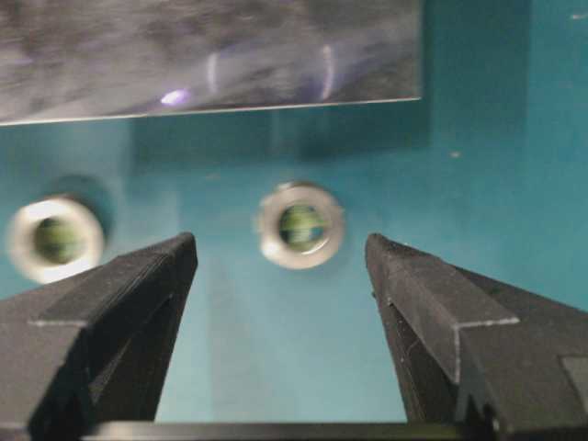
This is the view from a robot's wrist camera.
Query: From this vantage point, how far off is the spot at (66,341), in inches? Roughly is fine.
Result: 3 in
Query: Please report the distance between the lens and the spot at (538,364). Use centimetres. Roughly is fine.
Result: 8 cm
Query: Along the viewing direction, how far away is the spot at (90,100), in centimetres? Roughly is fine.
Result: 15 cm
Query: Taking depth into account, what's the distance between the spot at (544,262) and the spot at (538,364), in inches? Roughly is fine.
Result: 5 in
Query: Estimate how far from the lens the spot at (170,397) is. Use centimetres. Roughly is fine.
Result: 20 cm
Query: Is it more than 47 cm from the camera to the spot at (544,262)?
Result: no
